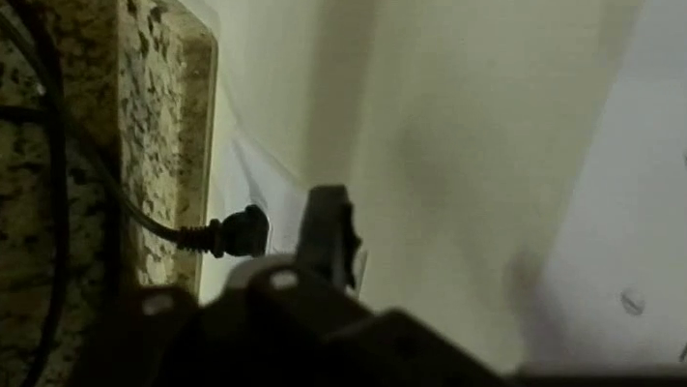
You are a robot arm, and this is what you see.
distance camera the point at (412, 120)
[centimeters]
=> The depth is 26 cm.
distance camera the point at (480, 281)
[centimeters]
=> The depth is 24 cm.
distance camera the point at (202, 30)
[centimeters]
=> The depth is 39 cm.
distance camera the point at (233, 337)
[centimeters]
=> The depth is 11 cm.
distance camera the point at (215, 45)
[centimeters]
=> The depth is 39 cm.
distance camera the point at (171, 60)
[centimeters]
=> The depth is 39 cm.
